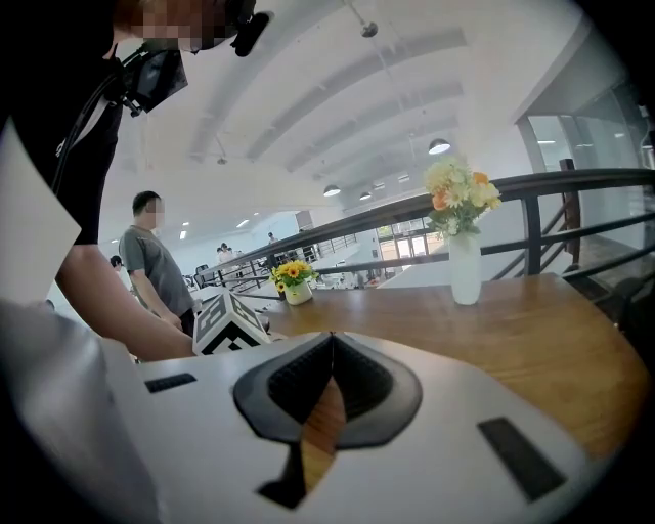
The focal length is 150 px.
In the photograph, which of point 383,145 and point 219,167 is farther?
point 383,145

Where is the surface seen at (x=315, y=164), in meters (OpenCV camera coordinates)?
(-0.590, -3.175, 4.781)

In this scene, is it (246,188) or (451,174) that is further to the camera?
(246,188)

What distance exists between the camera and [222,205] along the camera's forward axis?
3.500m

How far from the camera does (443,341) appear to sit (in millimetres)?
230

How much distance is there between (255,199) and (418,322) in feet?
16.029

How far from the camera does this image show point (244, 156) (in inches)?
133.24

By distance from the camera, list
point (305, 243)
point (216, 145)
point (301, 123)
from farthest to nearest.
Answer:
point (301, 123)
point (216, 145)
point (305, 243)

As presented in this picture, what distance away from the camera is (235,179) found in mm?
3621

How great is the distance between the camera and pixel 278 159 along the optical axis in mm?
4073

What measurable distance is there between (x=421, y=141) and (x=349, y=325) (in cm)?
595.6

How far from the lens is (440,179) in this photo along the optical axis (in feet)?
0.726

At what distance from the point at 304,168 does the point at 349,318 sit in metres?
5.660

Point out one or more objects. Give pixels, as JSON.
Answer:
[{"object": "person", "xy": [155, 267]}]

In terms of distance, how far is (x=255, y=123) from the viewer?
2.439 m

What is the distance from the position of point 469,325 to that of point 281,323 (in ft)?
1.675

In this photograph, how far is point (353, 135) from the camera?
11.640 ft

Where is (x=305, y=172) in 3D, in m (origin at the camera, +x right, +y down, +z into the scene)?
(-0.995, -3.069, 5.122)
